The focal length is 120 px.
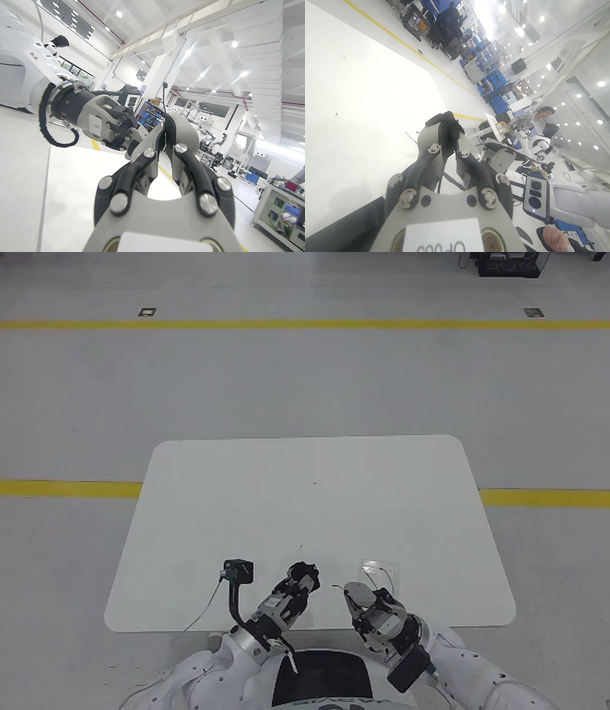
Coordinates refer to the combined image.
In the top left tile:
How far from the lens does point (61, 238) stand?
267 millimetres

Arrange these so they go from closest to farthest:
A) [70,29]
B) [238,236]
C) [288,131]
1. [238,236]
2. [288,131]
3. [70,29]

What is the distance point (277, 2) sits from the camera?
2.18 metres

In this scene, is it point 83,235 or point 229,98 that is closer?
point 83,235

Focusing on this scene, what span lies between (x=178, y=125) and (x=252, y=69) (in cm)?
555.1

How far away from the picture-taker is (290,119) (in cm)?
494.1

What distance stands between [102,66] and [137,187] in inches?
371.35

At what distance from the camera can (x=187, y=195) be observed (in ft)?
0.21

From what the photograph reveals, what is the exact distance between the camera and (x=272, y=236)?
214.4 cm

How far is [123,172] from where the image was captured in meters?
0.08

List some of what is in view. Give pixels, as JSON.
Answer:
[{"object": "thin black plastic zip tie", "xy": [164, 97]}]

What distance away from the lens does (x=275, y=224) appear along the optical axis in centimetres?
208.0

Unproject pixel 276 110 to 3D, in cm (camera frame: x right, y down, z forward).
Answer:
(562.2, -70.3, 471.7)

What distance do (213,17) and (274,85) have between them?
10.687 ft

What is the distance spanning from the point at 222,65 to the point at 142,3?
4242 mm

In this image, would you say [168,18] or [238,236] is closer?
[238,236]

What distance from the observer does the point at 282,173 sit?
5201mm

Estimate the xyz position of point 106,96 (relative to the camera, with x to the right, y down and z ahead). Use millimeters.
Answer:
(-70, -46, 190)
